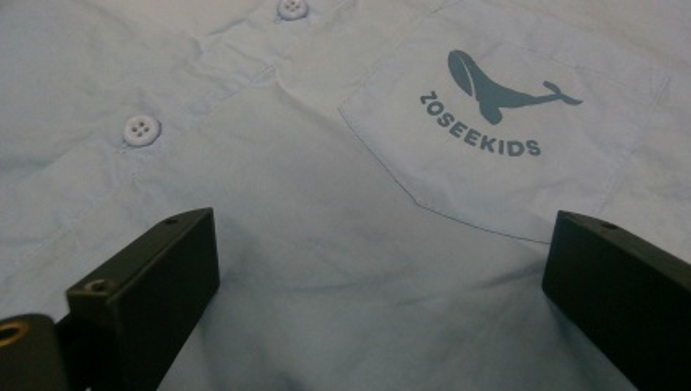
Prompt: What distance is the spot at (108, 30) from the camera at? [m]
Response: 0.144

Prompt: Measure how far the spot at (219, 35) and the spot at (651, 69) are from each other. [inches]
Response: 6.6

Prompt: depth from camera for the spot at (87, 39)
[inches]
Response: 5.5

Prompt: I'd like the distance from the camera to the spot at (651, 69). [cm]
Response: 13.3

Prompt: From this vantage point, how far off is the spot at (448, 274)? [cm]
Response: 9.6

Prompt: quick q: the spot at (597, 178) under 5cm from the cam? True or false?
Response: false

